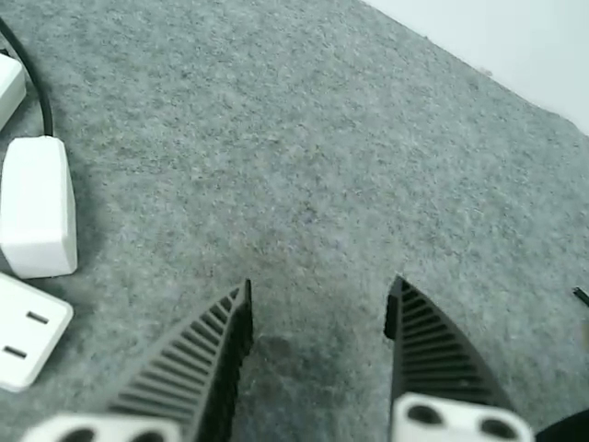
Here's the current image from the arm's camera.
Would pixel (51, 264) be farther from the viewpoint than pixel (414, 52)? no
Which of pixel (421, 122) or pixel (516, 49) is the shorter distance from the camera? pixel (421, 122)
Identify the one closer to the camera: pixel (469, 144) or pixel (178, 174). pixel (178, 174)
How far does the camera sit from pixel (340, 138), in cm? about 28.4 cm
